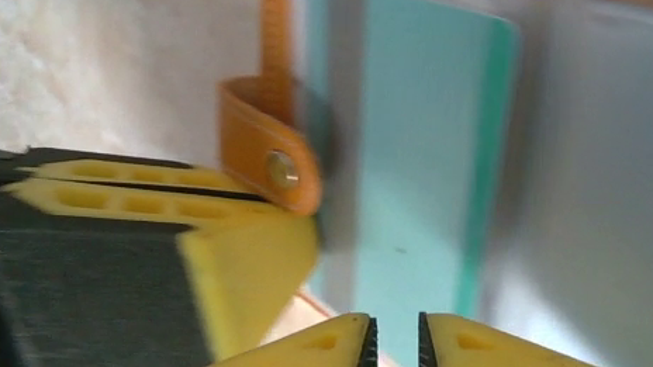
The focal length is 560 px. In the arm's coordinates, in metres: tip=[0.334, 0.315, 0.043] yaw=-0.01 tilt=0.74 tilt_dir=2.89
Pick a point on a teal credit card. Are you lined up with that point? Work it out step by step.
Teal credit card: pixel (417, 153)
Going straight down, the gripper lands at: (469, 288)
Error right in the image ≈ -0.014 m
Error up in the image ≈ 0.024 m
Image right, in the arm's axes = (cos(yaw), sin(yaw)) = (cos(-0.01), sin(-0.01)) = (1.000, -0.010)
Image up, in the arm's axes = (-sin(yaw), cos(yaw)) = (0.010, 1.000)
Move = error right · image right + error up · image up = -0.014 · (1.000, -0.010) + 0.024 · (0.010, 1.000) = (-0.014, 0.024) m
Target = tip + move = (0.334, 0.315) + (-0.014, 0.024) = (0.320, 0.339) m
Length of the move = √((-0.014)² + 0.024²) = 0.028 m
Lined up (within 0.02 m)? 0.028 ≥ 0.02, so no
